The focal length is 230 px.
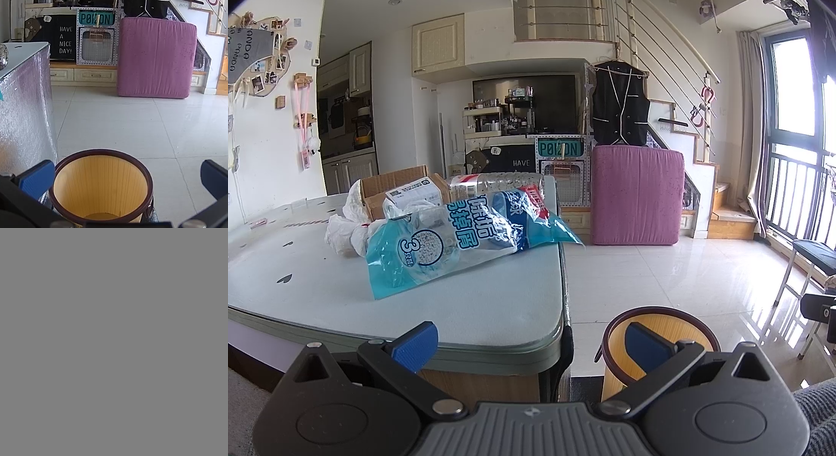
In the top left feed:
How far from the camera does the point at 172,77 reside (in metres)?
2.091

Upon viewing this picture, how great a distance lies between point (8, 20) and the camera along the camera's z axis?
240.7cm

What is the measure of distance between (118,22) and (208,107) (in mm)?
1217

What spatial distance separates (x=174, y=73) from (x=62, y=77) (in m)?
1.148

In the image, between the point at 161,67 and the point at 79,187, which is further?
the point at 161,67

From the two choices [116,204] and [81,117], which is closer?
[116,204]

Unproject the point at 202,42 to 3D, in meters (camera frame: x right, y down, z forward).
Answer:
(0.905, -0.738, 2.127)

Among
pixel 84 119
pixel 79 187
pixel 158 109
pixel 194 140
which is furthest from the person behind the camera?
pixel 158 109

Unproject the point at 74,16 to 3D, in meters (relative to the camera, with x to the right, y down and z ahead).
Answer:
(-0.408, -0.967, 2.086)

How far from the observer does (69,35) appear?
2188 millimetres

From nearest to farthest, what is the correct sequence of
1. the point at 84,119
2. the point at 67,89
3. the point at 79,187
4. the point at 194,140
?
the point at 79,187, the point at 194,140, the point at 84,119, the point at 67,89

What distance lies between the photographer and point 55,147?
888mm

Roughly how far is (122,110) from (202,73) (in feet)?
3.404

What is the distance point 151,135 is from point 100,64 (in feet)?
3.283

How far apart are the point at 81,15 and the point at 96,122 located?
42.16 inches

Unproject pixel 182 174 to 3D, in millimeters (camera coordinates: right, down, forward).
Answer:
(403, 362, 1263)

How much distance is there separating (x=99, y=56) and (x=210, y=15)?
4.005ft

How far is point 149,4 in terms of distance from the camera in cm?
192.1

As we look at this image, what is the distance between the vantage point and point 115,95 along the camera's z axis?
2.214 meters

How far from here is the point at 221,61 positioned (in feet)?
7.297

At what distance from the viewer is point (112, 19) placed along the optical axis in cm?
204.7

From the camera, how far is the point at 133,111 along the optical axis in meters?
1.952
